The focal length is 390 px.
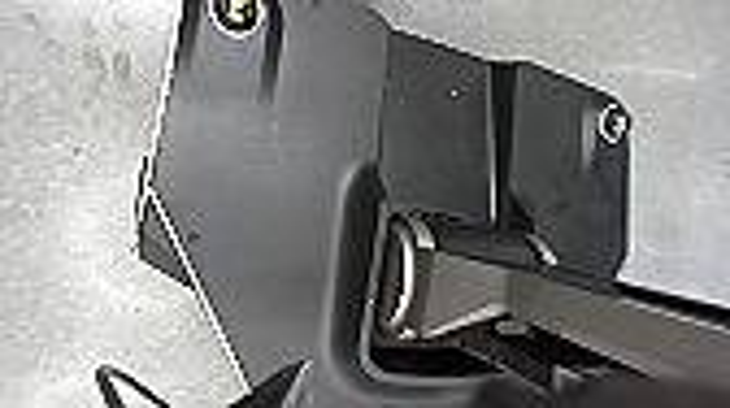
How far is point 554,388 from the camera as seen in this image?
26.6 centimetres

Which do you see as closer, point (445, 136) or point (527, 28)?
point (445, 136)

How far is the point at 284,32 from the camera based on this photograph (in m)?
0.42

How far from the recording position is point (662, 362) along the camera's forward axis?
191 mm

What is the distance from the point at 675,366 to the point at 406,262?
212 millimetres

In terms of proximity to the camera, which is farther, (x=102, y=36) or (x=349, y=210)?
(x=102, y=36)

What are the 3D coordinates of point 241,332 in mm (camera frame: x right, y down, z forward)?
(-117, 122, 374)

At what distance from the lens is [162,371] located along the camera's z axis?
2.204ft

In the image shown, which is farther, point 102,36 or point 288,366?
point 102,36

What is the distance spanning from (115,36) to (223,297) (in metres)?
0.51

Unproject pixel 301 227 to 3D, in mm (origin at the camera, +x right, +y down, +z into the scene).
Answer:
(-64, 24, 403)

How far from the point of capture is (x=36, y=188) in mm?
604

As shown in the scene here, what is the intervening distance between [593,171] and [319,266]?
42.7cm

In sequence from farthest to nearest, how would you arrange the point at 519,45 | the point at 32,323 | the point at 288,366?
the point at 519,45 → the point at 32,323 → the point at 288,366

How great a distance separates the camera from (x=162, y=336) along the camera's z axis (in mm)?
670

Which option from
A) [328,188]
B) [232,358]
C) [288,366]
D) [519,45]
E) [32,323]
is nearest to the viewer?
[288,366]

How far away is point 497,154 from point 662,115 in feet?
2.70

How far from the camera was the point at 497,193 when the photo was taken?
0.53 metres

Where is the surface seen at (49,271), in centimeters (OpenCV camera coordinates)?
(-49.2, 10.5, 61.5)

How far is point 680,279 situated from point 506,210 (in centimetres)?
94.5

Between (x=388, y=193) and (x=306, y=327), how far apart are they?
18.4cm

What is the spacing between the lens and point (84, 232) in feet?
2.06

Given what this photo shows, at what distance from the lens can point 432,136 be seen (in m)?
0.52
